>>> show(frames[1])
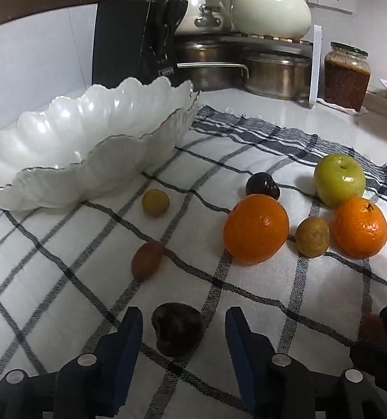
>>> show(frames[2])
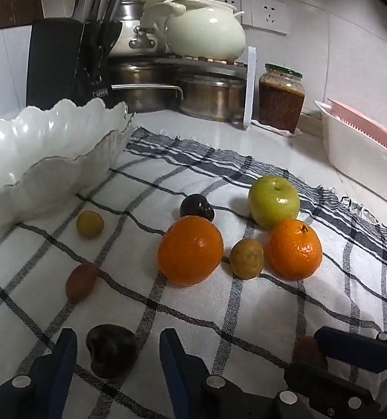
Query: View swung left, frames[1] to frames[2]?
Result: No.
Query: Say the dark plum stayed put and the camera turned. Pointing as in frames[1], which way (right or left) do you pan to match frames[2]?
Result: Right.
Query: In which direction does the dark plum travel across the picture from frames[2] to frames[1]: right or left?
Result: Right.
